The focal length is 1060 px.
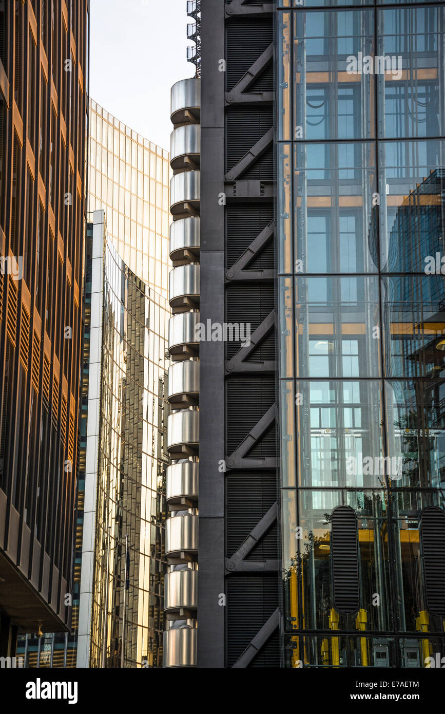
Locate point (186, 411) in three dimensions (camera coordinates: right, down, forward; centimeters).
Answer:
(-146, 220, 4241)

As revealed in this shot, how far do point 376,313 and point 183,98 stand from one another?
18530 millimetres

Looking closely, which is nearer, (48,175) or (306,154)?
(306,154)

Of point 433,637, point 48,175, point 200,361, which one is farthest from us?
point 48,175

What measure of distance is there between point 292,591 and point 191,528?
15.1 m

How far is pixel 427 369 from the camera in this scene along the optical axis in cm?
2784

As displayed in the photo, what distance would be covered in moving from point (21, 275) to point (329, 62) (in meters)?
10.9

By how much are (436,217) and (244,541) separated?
10275 mm

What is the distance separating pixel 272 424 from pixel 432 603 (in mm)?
6898

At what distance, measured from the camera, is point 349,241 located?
95.5 feet

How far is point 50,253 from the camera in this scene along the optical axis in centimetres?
3997

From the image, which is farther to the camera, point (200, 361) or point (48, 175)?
point (48, 175)

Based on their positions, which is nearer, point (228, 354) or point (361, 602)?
point (361, 602)

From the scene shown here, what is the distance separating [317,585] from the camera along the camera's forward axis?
87.0 ft

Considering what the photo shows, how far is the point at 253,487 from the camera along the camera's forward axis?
29.7 m

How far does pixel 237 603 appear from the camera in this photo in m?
28.6

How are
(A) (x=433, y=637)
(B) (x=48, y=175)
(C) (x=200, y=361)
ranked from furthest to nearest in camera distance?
(B) (x=48, y=175) > (C) (x=200, y=361) > (A) (x=433, y=637)

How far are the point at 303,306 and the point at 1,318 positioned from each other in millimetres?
8068

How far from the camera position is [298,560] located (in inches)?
1058

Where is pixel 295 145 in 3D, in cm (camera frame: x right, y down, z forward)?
(207, -601, 3003)

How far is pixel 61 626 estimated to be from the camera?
43625 millimetres

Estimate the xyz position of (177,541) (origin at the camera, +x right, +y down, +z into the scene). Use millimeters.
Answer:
(-1736, 7172, 41031)

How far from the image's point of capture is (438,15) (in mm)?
30047
